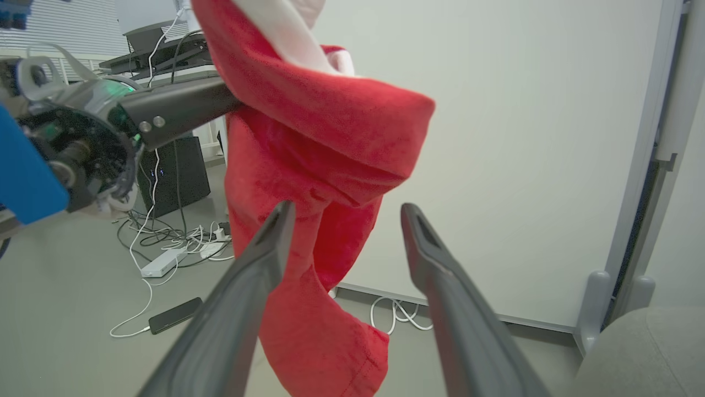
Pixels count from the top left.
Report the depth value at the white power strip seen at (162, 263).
114.9 centimetres, roughly.

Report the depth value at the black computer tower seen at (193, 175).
206.0 centimetres, roughly.

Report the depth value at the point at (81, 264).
124.1 centimetres, roughly.

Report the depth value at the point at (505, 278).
65.6 centimetres, roughly.

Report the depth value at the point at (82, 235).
157.8 centimetres, roughly.

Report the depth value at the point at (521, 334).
71.9 centimetres, roughly.

